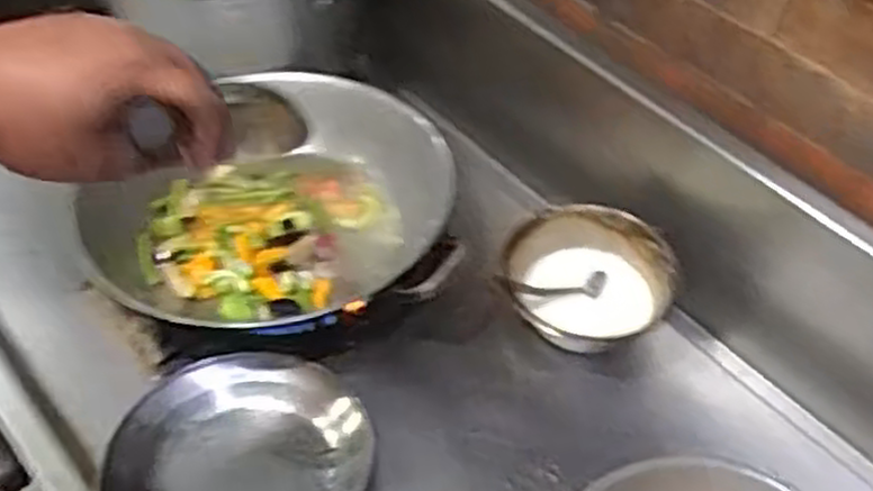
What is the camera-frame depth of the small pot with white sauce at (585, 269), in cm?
92.1
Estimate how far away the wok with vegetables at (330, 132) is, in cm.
92.2
